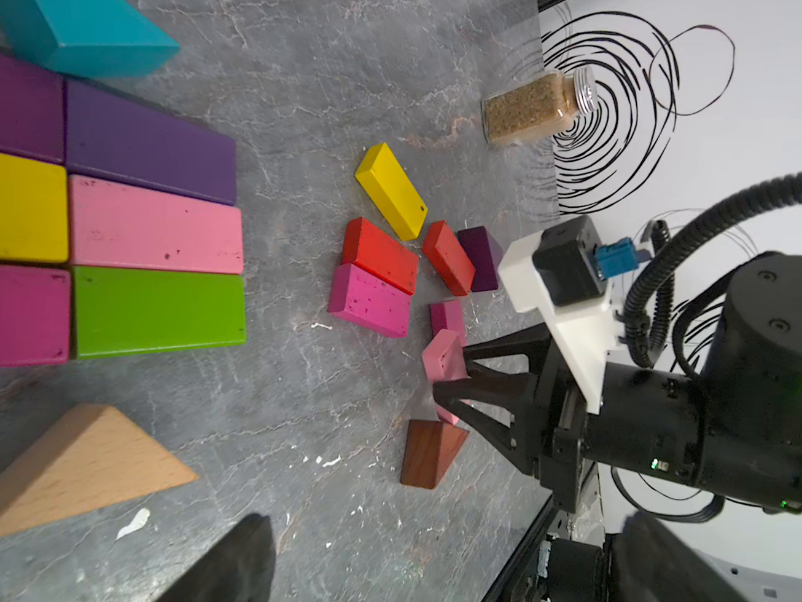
what correction lines the end effector up with the assembled slab at (50,210)? horizontal and vertical
In mm, please. Roughly is fine. Count right and up as positive. -> (-127, +51)
Guess how far the assembled slab at (50,210) is from the lens. In mm, please. Roughly is fine. -> 133
